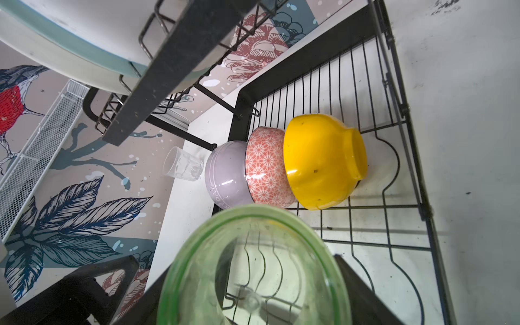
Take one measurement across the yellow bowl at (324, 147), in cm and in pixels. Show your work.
Real size ≈ 9.3 cm
Opposite edges: (317, 114), (333, 205)
Apparent size = √((333 - 317)² + (205 - 114)²) = 92 px
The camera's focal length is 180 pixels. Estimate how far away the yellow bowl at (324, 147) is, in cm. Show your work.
Depth = focal length × real size / apparent size = 180 × 9.3 / 92 = 18.2 cm
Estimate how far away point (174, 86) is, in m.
0.12
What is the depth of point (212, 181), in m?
0.27
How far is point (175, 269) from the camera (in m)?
0.07
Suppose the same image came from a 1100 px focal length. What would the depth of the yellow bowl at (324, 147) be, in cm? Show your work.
Depth = focal length × real size / apparent size = 1100 × 9.3 / 92 = 111.2 cm
